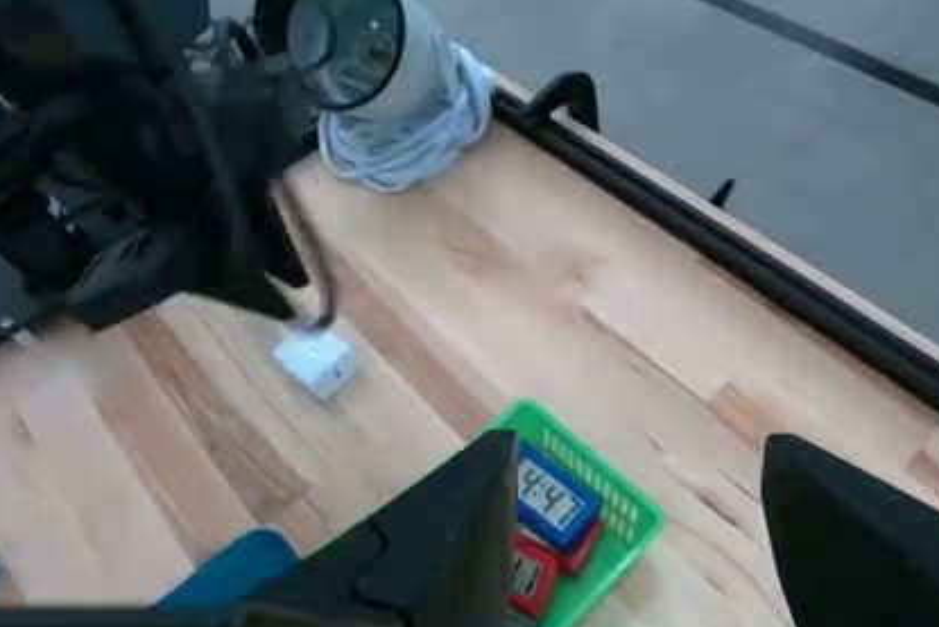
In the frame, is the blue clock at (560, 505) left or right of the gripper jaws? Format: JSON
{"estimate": "left"}
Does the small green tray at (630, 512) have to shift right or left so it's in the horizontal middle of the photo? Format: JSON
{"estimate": "left"}
